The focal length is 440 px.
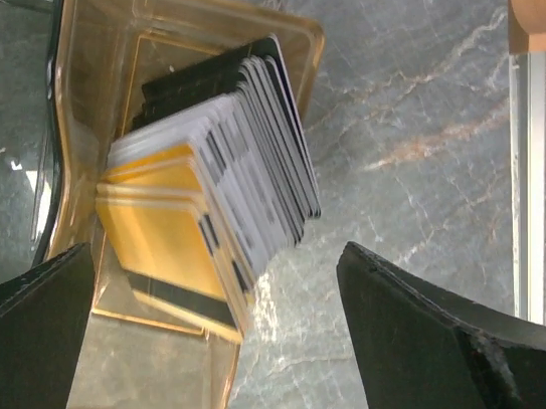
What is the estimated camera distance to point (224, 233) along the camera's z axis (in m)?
0.145

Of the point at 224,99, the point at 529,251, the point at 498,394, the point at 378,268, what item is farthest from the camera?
the point at 529,251

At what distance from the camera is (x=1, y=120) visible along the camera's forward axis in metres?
0.191

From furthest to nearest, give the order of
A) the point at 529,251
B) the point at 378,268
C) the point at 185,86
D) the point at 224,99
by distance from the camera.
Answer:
the point at 529,251 > the point at 185,86 > the point at 224,99 > the point at 378,268

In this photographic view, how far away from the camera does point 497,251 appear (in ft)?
0.763

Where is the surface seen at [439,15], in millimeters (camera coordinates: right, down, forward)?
(73, -84, 201)

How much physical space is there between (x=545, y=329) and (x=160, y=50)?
0.172 metres

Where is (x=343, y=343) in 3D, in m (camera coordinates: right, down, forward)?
(0.037, 0.074, 0.238)

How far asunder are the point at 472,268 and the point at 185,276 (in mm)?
152

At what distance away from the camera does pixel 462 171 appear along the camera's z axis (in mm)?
220

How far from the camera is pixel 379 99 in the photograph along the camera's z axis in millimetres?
207

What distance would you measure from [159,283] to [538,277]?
24.3 centimetres

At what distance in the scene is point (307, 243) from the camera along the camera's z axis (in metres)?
0.222

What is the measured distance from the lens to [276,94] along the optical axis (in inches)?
6.27

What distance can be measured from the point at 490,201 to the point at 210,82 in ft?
0.492

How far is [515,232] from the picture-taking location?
23.2 cm

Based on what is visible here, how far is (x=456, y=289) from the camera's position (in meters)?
0.236

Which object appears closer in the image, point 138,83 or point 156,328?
point 138,83

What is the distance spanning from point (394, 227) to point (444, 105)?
0.062 meters

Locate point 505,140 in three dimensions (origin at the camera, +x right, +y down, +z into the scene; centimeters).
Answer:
(10.8, -3.0, 21.8)

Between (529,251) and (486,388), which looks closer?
(486,388)

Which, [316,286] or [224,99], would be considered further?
[316,286]
